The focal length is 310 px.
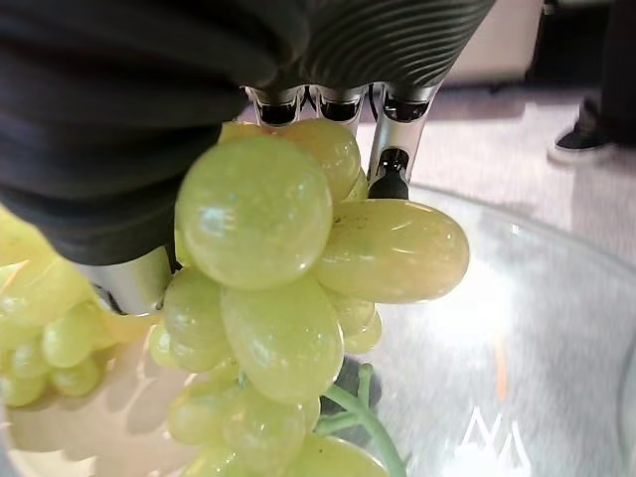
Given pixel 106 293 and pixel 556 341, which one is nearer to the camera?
pixel 106 293

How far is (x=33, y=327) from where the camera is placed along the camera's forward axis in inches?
5.11

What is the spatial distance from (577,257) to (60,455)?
1.038ft

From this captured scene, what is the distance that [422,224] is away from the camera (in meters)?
0.076

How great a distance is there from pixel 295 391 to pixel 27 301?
0.340ft

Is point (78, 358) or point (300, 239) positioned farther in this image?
point (78, 358)

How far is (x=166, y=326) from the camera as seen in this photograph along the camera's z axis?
0.085m

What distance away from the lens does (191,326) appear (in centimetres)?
8.0

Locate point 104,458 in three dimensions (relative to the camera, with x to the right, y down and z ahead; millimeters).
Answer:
(-85, 87, 136)

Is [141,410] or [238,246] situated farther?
[141,410]

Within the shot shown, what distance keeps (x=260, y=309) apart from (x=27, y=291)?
97 millimetres

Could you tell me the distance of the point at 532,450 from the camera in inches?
5.97

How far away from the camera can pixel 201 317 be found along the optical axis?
0.080 metres

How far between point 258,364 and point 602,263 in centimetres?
25.1

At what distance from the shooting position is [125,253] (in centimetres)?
7.0

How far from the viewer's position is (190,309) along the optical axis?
0.262ft

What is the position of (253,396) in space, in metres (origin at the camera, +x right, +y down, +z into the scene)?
(-0.013, 0.039, 0.088)
